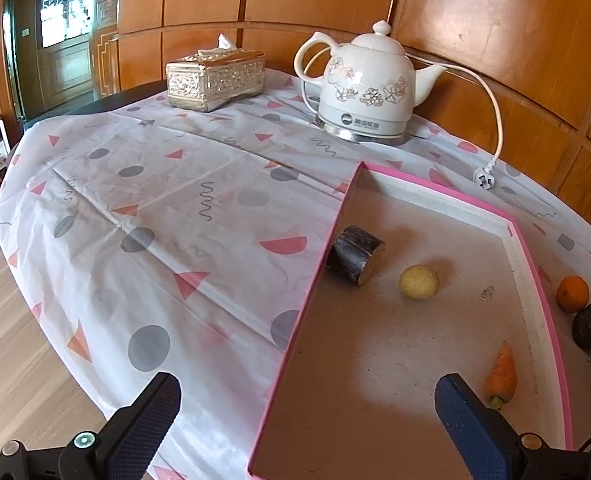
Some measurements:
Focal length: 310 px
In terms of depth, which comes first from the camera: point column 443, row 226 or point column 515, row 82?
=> Point column 443, row 226.
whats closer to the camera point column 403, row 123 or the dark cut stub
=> The dark cut stub.
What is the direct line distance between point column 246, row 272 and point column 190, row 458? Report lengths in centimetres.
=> About 13.2 cm.
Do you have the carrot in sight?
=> Yep.
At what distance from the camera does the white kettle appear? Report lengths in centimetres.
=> About 39.1 cm.
